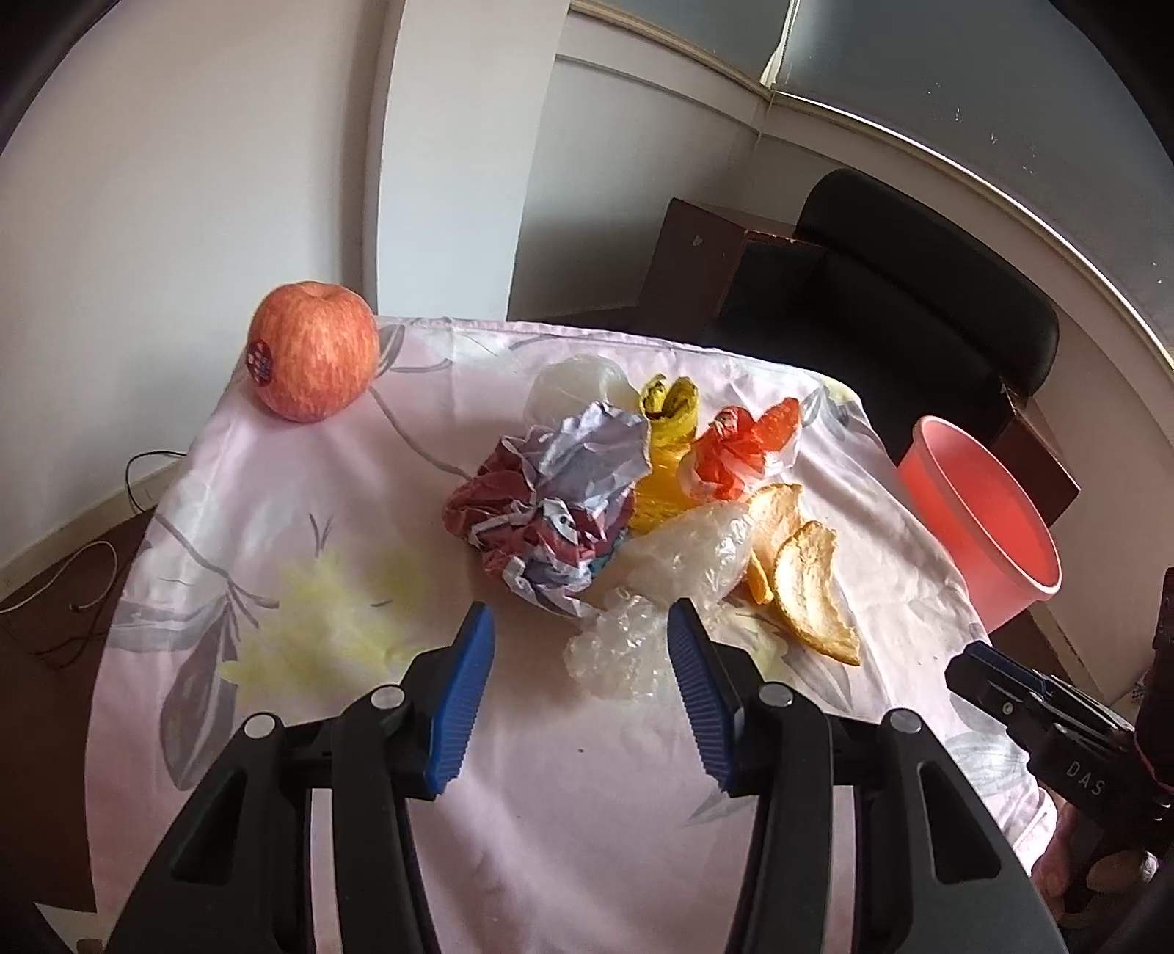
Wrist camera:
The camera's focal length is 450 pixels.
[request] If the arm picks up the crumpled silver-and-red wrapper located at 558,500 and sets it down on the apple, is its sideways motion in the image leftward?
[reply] Yes.
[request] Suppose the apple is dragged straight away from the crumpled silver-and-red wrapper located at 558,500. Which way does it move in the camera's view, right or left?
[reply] Left.
